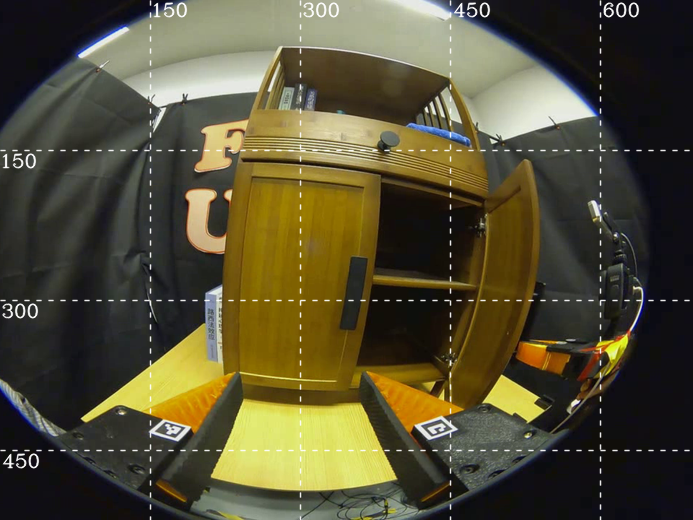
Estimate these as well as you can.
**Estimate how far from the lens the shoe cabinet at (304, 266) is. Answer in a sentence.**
Seen from the camera, the shoe cabinet at (304, 266) lies at a depth of 412 millimeters.

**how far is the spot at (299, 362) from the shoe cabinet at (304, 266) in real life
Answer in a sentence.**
The spot at (299, 362) lies at a distance from the shoe cabinet at (304, 266) of about 233 millimeters.

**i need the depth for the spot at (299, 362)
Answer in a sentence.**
Relative to the camera, the spot at (299, 362) sits at a depth of 434 millimeters.

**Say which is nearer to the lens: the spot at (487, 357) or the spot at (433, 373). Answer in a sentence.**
The nearer to the camera, of the spot at (487, 357) and the spot at (433, 373), is the spot at (487, 357).

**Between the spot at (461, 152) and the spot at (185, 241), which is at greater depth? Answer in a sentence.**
Comparing how far the spot at (461, 152) and the spot at (185, 241) are from the camera, the farther is the spot at (185, 241).

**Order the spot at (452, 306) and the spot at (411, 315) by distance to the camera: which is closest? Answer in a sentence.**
Of the spot at (411, 315) and the spot at (452, 306), the one nearer the lens is the spot at (452, 306).

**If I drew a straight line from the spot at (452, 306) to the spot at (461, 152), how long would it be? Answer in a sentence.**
Taking depth into account, the spot at (452, 306) and the spot at (461, 152) are 446 millimeters apart.

